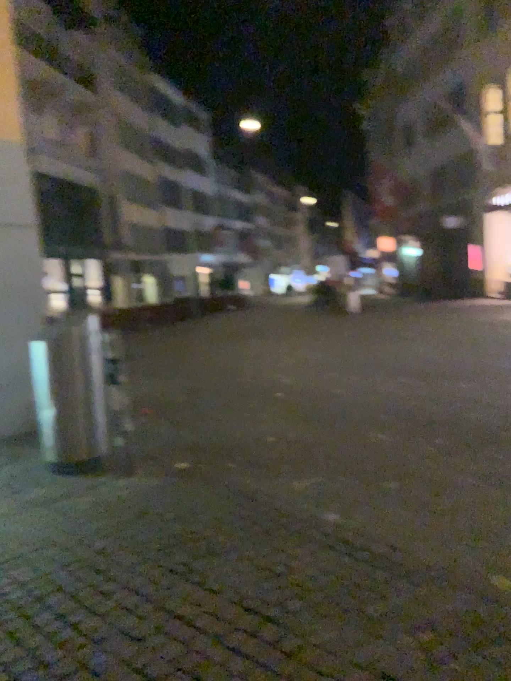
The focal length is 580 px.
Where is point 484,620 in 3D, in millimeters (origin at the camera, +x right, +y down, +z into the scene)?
(956, 1193, 2393)

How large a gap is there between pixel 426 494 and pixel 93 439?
259 centimetres

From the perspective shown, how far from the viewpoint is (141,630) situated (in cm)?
249

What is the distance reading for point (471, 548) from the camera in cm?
296

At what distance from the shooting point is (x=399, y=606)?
8.27ft

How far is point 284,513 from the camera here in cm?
355

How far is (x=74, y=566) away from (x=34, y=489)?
54.3 inches

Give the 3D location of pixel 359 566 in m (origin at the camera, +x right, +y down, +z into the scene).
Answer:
(0.52, 1.17, 2.87)

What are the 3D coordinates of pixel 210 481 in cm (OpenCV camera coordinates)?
(-32, 108, 417)

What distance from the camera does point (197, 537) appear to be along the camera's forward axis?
331 centimetres

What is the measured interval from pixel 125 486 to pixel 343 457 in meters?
1.65

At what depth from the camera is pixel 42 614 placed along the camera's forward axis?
2.68m

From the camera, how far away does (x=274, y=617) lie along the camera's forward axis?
8.23 ft

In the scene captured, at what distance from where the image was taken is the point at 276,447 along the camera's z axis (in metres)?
4.81

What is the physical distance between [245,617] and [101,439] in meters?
2.50

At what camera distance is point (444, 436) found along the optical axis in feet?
15.6
